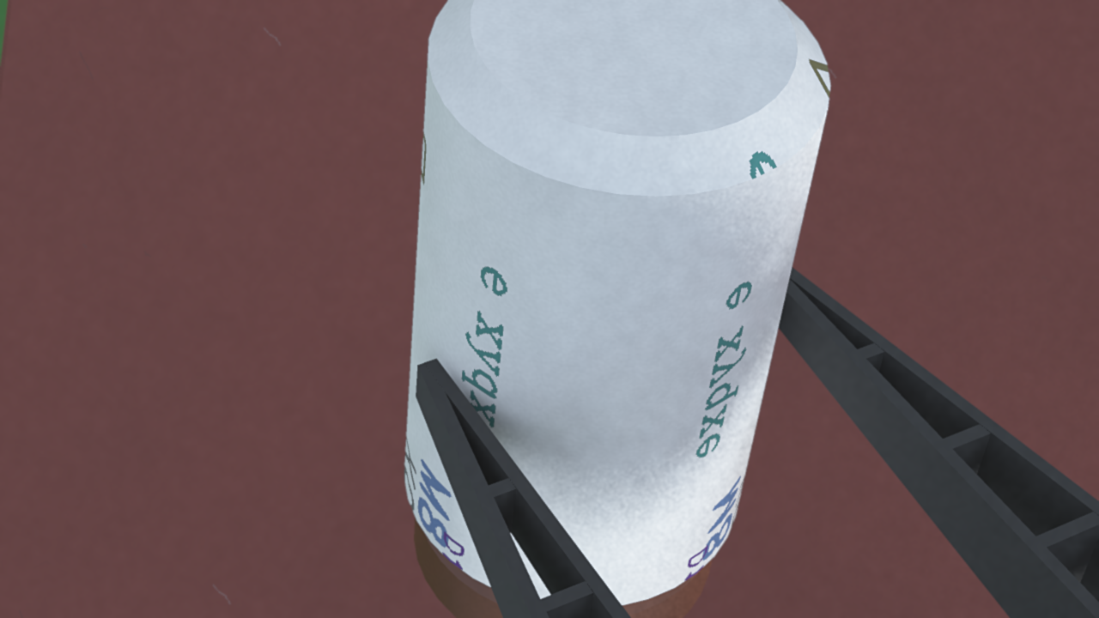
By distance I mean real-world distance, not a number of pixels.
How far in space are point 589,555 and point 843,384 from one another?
5.2 cm

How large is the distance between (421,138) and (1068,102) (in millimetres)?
202

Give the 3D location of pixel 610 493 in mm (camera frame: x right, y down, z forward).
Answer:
(10, 30, 349)

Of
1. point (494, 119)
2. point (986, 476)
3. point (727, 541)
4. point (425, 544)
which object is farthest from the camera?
point (727, 541)

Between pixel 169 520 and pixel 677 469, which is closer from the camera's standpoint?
pixel 677 469

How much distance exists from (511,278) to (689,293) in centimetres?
2.7

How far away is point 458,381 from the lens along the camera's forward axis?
0.345 meters

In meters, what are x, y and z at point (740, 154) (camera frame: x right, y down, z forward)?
(0.028, -0.022, 0.307)

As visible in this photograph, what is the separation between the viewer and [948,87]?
26.29 inches

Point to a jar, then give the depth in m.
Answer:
(609, 269), 0.314 m

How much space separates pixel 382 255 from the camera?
2.161 ft

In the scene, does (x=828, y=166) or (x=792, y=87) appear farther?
(x=828, y=166)

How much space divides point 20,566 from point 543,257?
37.3 centimetres

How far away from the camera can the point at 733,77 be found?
1.033 feet

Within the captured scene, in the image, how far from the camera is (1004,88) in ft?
2.190

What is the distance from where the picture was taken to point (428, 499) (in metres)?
0.372

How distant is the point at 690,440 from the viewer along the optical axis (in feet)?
1.135

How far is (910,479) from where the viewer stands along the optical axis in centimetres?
34.8
